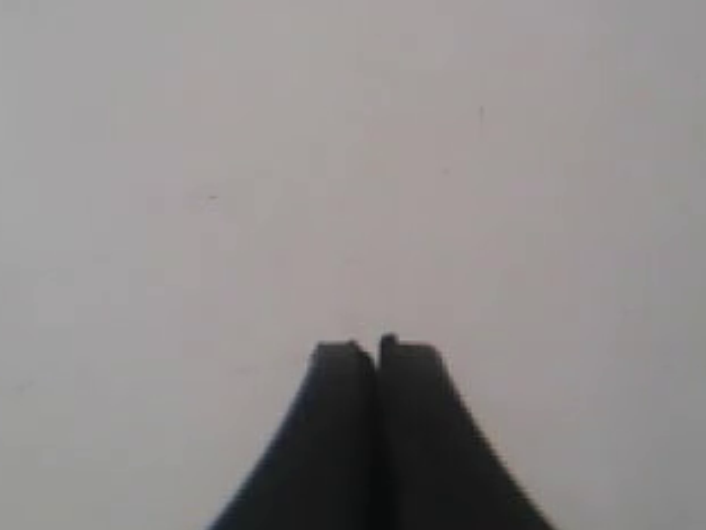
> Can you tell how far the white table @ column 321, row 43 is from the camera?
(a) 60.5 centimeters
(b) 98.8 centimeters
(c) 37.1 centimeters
c
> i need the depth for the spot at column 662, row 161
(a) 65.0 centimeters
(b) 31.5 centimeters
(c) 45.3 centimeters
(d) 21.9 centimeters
b
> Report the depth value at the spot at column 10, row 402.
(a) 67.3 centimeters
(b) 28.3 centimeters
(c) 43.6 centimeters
b
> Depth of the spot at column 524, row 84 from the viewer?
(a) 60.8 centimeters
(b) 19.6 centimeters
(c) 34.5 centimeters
c
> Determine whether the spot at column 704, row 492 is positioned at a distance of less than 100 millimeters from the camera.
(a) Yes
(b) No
b
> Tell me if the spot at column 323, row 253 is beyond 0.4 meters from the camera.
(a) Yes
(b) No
b
